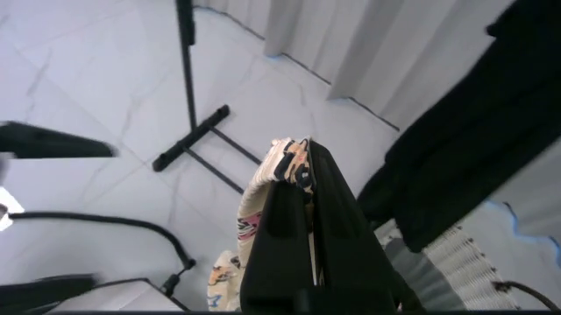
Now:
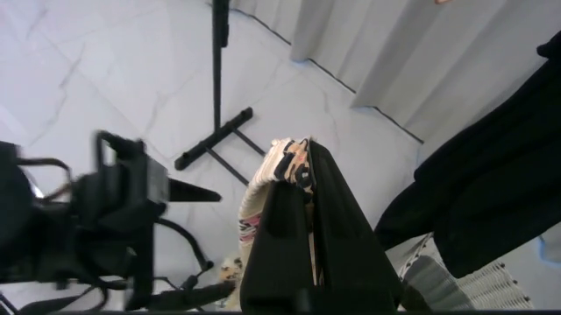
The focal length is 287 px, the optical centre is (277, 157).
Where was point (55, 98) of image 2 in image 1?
[23, 106]
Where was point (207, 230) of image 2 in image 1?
[189, 229]
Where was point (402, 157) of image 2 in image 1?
[379, 145]
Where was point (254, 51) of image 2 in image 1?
[228, 48]
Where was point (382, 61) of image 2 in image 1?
[354, 52]
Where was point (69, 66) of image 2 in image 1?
[36, 72]
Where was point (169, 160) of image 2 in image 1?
[146, 162]
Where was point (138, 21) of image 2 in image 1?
[107, 23]
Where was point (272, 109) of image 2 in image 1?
[248, 105]
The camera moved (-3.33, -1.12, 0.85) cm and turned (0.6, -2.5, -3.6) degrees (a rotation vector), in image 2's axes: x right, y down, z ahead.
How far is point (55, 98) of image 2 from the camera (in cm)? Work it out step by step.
Same point in image 1: (23, 106)
Lens distortion: small
Corrected for the turn = (23, 106) rotated by (-0.6, 2.5, 3.6) degrees = (48, 96)
Shift in x = 48 - 55 = -7 px, too small to triangulate
Depth ≈ 110.1 cm
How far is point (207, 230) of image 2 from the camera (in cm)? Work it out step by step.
Same point in image 1: (189, 229)
Lens distortion: small
Corrected for the turn = (189, 229) rotated by (-0.6, 2.5, 3.6) degrees = (198, 226)
Shift in x = 198 - 207 = -9 px, too small to triangulate
Depth ≈ 95.9 cm
